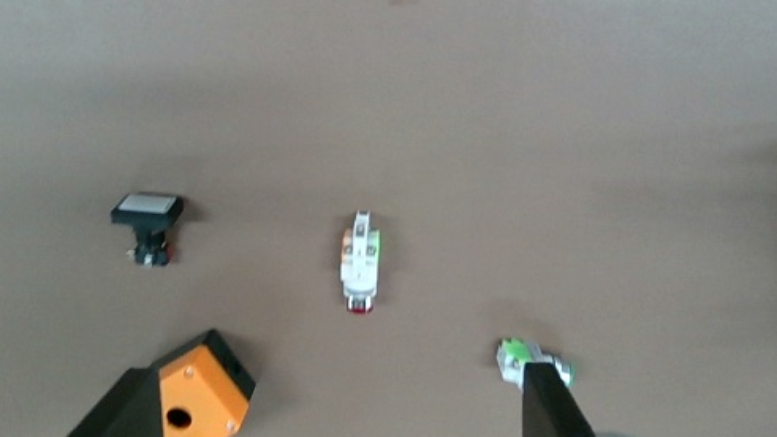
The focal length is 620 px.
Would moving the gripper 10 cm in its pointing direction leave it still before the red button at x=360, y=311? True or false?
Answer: True.
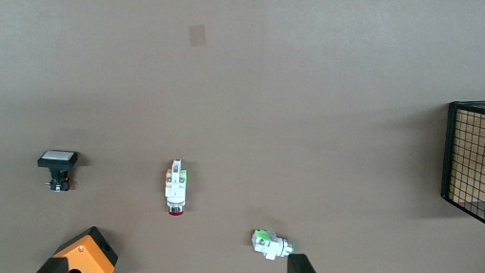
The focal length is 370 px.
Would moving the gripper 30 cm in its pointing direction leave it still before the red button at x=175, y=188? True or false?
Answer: True.
